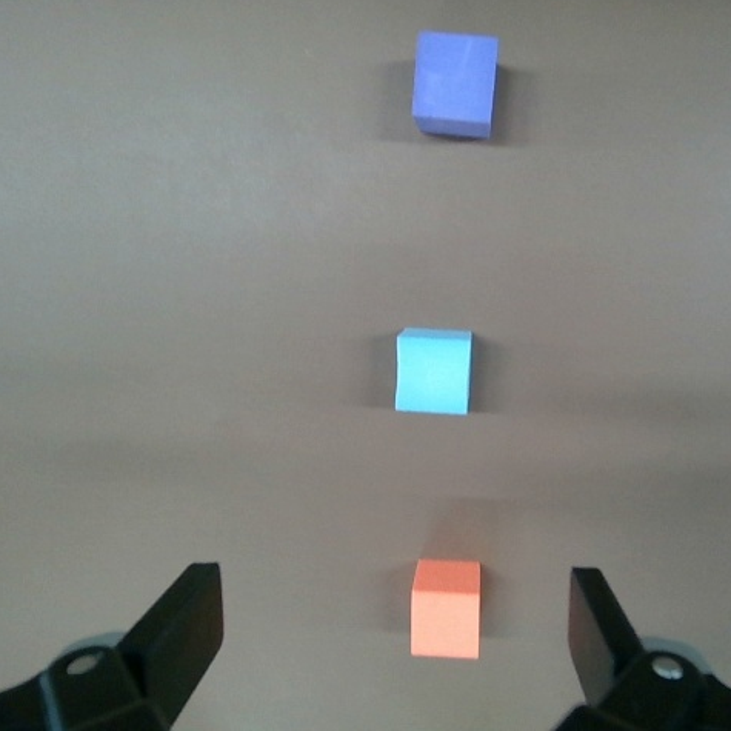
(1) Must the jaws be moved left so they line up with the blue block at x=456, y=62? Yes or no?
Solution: no
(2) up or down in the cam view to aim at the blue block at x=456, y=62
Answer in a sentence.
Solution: Camera frame says up.
